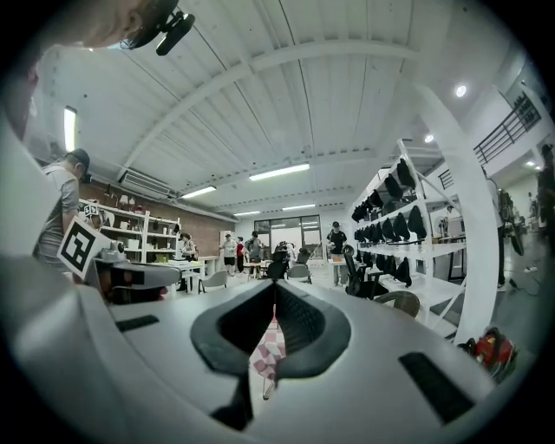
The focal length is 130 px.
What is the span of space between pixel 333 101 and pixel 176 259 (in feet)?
12.70

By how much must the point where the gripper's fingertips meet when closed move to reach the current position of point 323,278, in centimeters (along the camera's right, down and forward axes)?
(151.2, 193.6, 367.4)

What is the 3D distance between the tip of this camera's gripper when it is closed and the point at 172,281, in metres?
0.16

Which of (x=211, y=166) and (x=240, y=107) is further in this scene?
(x=211, y=166)

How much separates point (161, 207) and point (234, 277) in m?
3.48

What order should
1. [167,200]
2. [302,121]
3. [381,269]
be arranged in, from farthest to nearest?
[167,200], [302,121], [381,269]

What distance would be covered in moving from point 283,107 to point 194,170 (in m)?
2.37

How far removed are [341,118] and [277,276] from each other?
8.199 ft

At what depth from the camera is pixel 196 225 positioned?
4671 millimetres

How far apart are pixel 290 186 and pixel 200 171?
8.089 ft

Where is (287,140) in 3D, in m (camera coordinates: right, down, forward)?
(0.187, -1.291, 2.045)

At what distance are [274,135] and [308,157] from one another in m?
0.89

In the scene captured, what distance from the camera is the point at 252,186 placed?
12.318ft

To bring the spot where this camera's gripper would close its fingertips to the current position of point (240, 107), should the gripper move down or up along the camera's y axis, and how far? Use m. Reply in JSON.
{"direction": "up", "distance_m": 1.486}

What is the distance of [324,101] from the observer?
129.5cm

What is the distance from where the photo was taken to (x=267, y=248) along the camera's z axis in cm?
519.0

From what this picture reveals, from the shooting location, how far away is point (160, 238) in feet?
9.88

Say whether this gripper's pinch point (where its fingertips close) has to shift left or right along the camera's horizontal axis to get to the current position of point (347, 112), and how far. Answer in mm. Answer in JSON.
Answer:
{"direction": "right", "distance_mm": 1008}

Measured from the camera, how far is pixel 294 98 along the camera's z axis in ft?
4.25

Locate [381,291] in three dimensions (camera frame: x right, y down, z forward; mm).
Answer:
(1447, 1046, 1369)

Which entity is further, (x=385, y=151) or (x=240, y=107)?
(x=385, y=151)

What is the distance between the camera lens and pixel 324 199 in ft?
14.71

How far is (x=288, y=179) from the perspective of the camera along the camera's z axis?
3427 millimetres

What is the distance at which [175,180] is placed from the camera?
2.97 metres

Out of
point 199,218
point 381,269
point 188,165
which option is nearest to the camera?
point 381,269

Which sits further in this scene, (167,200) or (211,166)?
(167,200)

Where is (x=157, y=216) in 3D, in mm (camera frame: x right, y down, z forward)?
(-3762, 2, 3276)
